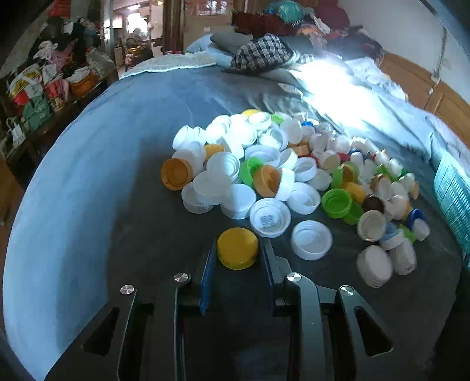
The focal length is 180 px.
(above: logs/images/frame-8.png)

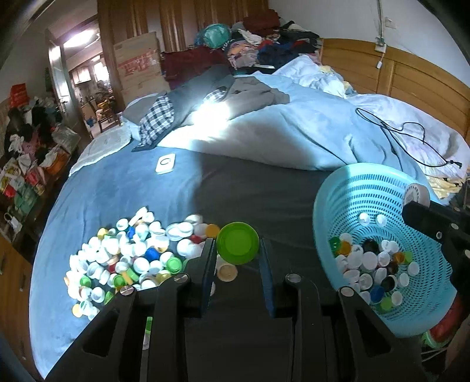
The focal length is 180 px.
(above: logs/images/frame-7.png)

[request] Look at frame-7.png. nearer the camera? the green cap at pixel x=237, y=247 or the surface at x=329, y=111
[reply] green cap at pixel x=237, y=247
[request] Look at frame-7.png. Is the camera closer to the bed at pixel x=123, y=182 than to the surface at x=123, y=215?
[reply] no
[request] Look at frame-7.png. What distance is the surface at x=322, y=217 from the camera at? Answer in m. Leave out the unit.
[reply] 0.246
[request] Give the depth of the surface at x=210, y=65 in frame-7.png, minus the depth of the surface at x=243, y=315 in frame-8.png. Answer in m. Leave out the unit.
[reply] 1.105
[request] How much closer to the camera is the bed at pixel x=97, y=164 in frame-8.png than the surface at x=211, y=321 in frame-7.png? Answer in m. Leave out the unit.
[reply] 0.058
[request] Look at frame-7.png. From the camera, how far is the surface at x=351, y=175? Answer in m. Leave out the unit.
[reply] 0.312
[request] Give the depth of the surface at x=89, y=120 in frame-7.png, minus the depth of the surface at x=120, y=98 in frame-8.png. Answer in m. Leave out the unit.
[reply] 2.323
